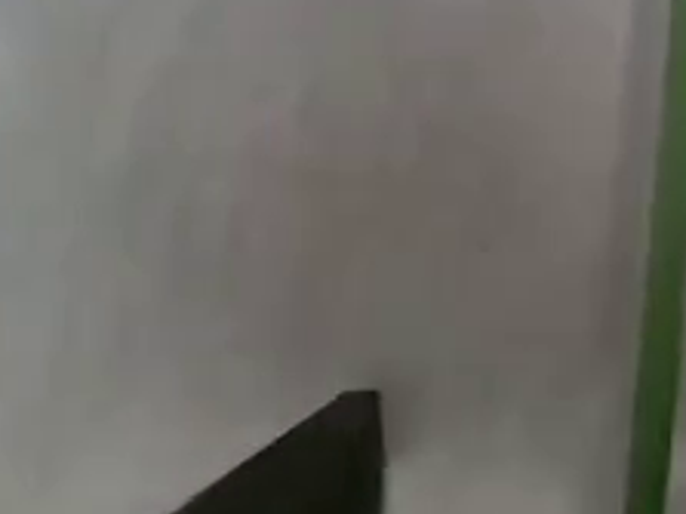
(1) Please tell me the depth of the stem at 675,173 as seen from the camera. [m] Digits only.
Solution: 0.091
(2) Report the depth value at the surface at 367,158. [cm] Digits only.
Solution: 9.7
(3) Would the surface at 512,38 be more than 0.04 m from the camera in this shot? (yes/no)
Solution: yes
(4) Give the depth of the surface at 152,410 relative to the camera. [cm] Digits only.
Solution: 11.0
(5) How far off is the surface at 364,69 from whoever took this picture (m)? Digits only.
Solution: 0.095
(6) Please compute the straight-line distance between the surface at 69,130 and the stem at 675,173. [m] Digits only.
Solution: 0.059
